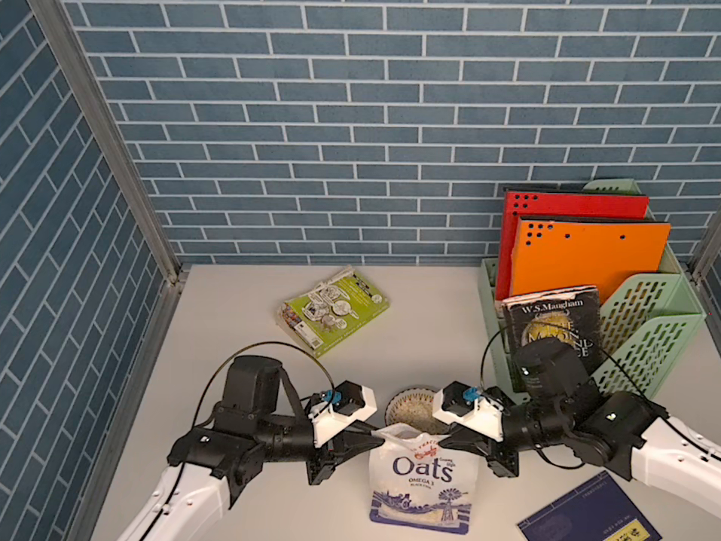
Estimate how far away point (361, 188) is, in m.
1.10
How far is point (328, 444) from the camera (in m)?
0.68
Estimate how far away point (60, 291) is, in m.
0.87
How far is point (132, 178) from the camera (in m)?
1.06
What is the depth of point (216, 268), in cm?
124.9
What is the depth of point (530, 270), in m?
0.92
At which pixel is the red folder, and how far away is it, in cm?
(518, 206), 93.6 cm
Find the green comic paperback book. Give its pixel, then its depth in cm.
(319, 316), 110.6 cm
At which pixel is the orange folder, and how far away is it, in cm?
(547, 255), 90.4 cm
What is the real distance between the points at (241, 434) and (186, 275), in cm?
71.5
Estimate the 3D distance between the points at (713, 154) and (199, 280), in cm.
107.9
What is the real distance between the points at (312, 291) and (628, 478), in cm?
74.1
